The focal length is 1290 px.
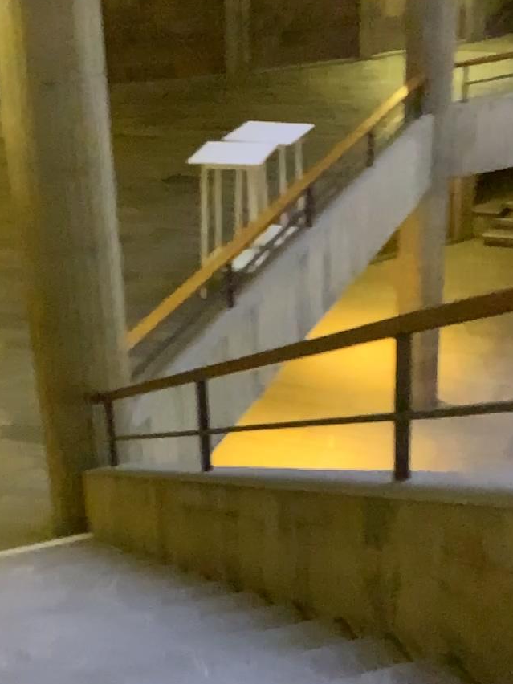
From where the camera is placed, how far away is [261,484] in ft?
13.6

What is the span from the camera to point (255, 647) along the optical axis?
3.51 meters

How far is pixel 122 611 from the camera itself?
4.41m

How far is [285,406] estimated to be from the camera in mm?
4157

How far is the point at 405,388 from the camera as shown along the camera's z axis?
3.29m
